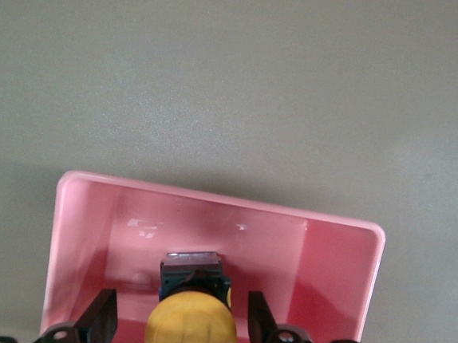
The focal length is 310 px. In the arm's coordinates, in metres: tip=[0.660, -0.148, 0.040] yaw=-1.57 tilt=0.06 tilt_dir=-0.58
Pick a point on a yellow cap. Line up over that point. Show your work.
Yellow cap: pixel (191, 329)
Spot straight below the gripper: (184, 305)
Gap right in the image: about 0.004 m
Gap up in the image: about 0.006 m (measured in the arm's xy plane; from this camera angle, the point appears below the landing spot)
Image right, in the arm's axes = (cos(yaw), sin(yaw)) = (cos(-1.57), sin(-1.57)) = (0.001, -1.000)
Image up, in the arm's axes = (-sin(yaw), cos(yaw)) = (1.000, 0.001)
Move = gap right * image right + gap up * image up = 0.004 * (0.001, -1.000) + 0.006 * (1.000, 0.001) = (0.006, -0.004) m
Target = tip + move = (0.660, -0.148) + (0.006, -0.004) = (0.666, -0.152) m
Length of the move = sqrt(0.006^2 + (-0.004)^2) = 0.007 m
Lined up already (within 0.02 m)? 0.007 < 0.02, so yes
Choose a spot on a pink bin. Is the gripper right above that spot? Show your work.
Pink bin: pixel (313, 262)
Spot straight below the gripper: (184, 305)
Gap right in the image: about 0.080 m
Gap up in the image: about 0.013 m
Image right, in the arm's axes = (cos(yaw), sin(yaw)) = (cos(-1.57), sin(-1.57)) = (0.001, -1.000)
Image up, in the arm's axes = (-sin(yaw), cos(yaw)) = (1.000, 0.001)
Move = gap right * image right + gap up * image up = 0.080 * (0.001, -1.000) + 0.013 * (1.000, 0.001) = (0.013, -0.080) m
Target = tip + move = (0.660, -0.148) + (0.013, -0.080) = (0.673, -0.228) m
Length of the move = sqrt(0.013^2 + (-0.080)^2) = 0.081 m
Lined up (within 0.02 m)? 0.081 >= 0.02, so no
